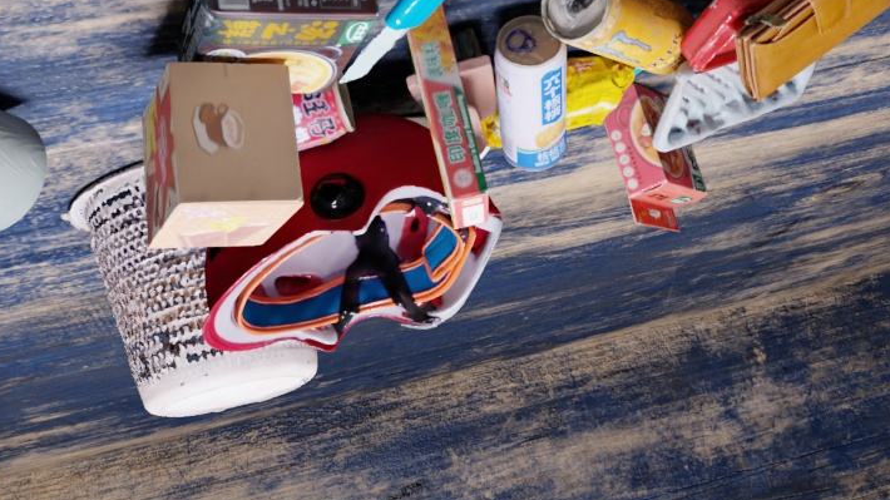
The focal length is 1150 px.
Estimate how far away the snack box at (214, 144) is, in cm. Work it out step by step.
Edge pixels: (223, 62), (223, 246)
Physical size ≈ 11.6 cm
Size in the image = 246 - 62 = 184 px
Distance = focal length · physical size / size in the image = 1150 · 11.6 / 184 = 72.5 cm
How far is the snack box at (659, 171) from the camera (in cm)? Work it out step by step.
Edge pixels: (631, 84), (678, 230)
Physical size ≈ 14.7 cm
Size in the image = √((678 - 631)² + (230 - 84)²) = 153 px
Distance = focal length · physical size / size in the image = 1150 · 14.7 / 153 = 110.5 cm
